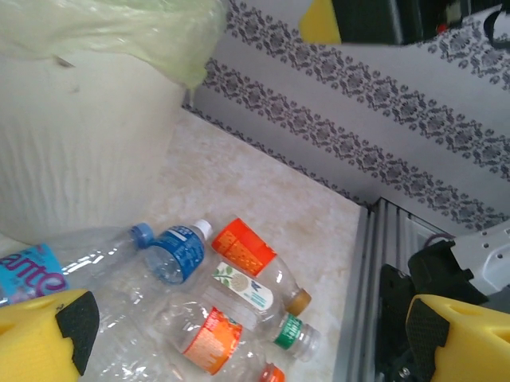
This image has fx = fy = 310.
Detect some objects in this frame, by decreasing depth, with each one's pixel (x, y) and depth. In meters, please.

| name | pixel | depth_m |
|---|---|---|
| clear plastic bottle | [237, 243] | 0.416 |
| clear plastic bottle | [218, 282] | 0.365 |
| clear plastic bottle | [121, 351] | 0.329 |
| clear plastic bottle | [79, 259] | 0.328 |
| clear plastic bottle | [221, 346] | 0.318 |
| green plastic bag | [177, 37] | 0.251 |
| white trash bin | [92, 91] | 0.243 |

